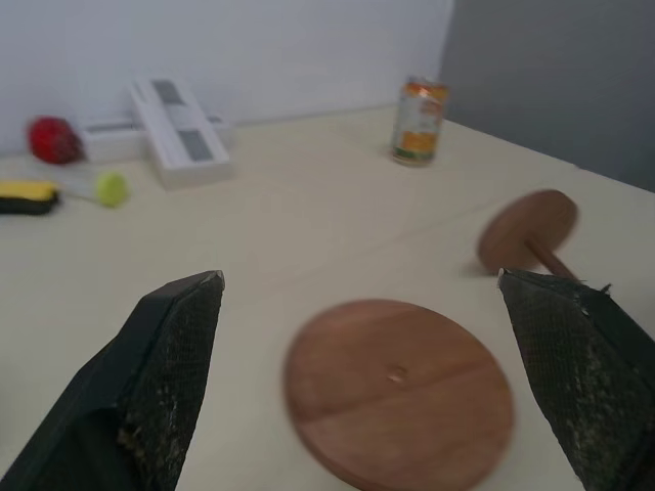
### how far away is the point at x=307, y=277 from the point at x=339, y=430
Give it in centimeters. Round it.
14 cm.

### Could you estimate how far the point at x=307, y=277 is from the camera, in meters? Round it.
0.34 m.

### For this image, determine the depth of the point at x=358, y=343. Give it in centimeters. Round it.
27 cm.

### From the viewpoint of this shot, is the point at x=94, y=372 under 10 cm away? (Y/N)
Y.

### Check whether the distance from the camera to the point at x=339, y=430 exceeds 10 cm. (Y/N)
Y.

